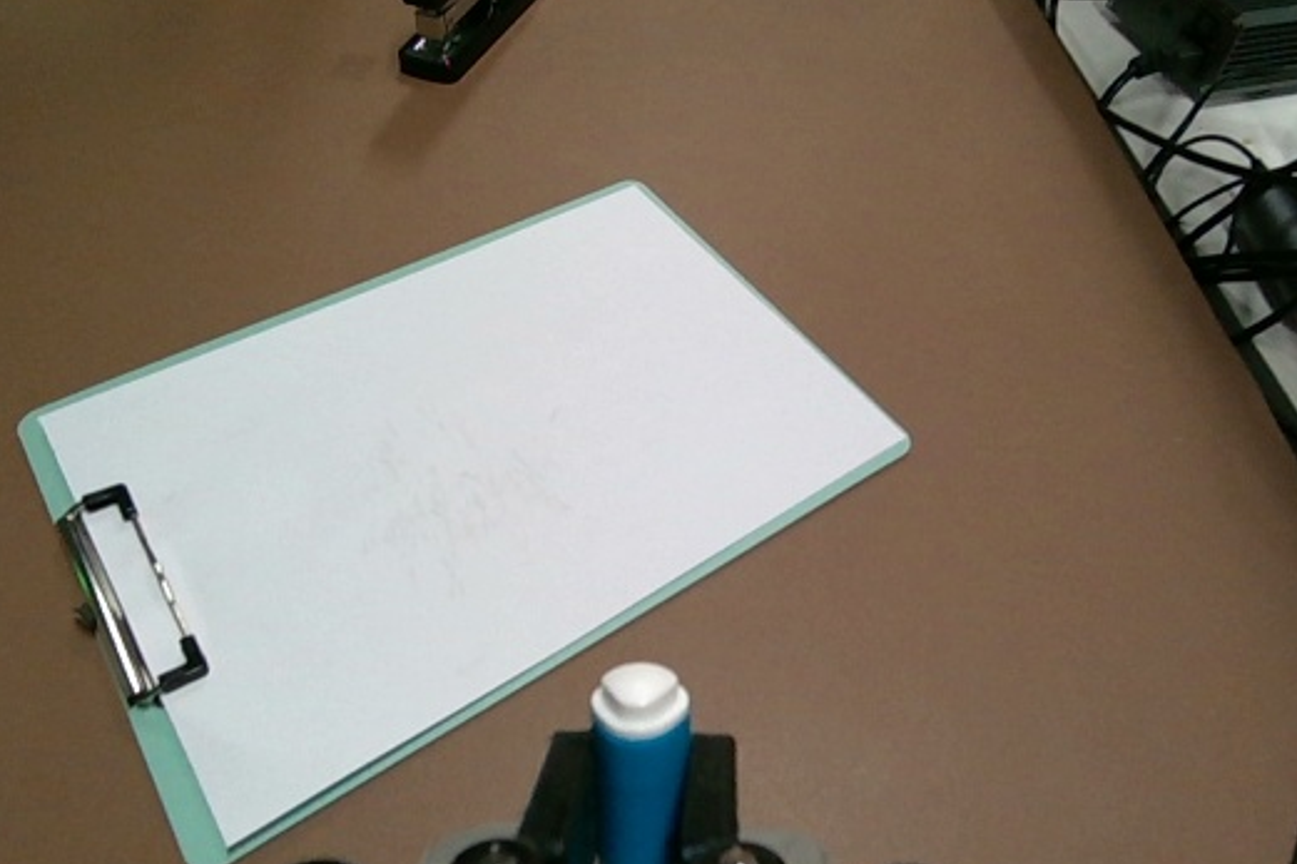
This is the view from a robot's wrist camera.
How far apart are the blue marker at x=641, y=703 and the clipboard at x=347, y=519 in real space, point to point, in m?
roughly 0.271 m

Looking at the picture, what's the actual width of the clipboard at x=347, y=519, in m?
Best guess: 0.308 m.

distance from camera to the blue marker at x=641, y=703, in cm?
Around 13.8 cm.

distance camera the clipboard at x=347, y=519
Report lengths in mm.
Roughly 375 mm.

